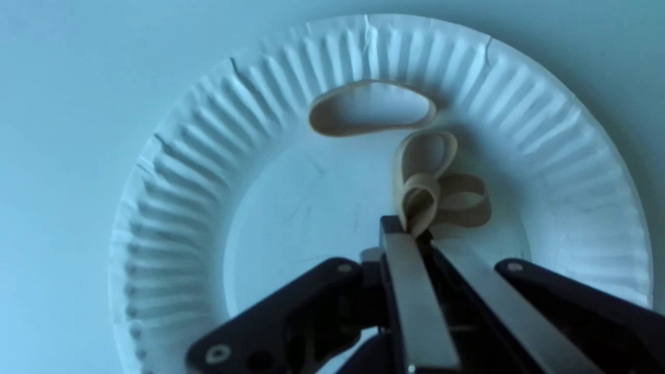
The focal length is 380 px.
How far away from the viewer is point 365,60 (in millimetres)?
161

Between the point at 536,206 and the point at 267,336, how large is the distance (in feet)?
0.454

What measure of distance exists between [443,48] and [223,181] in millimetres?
112

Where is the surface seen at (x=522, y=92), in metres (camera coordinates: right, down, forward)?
(0.078, -0.041, 0.160)

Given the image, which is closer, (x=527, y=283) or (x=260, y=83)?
(x=527, y=283)

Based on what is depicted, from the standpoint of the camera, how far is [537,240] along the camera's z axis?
0.568ft

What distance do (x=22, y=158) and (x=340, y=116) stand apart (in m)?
0.152

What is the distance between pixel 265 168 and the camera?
176 mm

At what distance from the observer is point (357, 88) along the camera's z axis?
16.2 cm

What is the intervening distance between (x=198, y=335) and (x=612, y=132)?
21.1cm

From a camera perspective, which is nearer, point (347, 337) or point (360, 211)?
point (347, 337)

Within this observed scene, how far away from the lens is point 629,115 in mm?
173

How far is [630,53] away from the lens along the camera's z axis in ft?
0.563

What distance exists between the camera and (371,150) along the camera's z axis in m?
0.173

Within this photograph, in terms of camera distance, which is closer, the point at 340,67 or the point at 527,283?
the point at 527,283

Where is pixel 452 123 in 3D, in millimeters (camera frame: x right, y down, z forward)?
(52, -29, 170)

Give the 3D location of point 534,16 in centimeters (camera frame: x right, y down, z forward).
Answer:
(8.9, -7.7, 17.1)

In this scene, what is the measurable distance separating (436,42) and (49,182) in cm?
18.8

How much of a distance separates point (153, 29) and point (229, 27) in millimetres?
35

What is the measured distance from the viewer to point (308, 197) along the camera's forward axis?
17.6cm

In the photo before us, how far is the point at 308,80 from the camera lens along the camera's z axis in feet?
0.538
